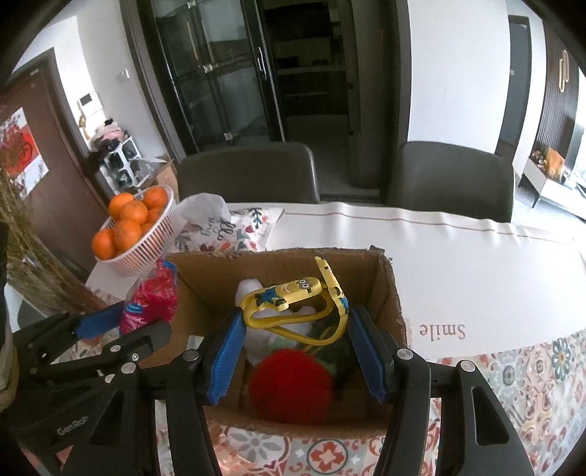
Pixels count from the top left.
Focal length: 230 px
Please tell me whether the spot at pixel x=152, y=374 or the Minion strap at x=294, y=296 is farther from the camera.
the Minion strap at x=294, y=296
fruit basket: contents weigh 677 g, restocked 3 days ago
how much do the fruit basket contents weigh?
677 g
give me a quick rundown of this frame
A gripper holds a looped yellow strap above an open box of items on a covered table, with a basket of fruit, two dark chairs and a glass-doored cabinet behind.
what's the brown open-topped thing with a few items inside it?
a cardboard box
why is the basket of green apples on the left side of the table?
The fruit in that basket is orange and looks like oranges, not green apples.
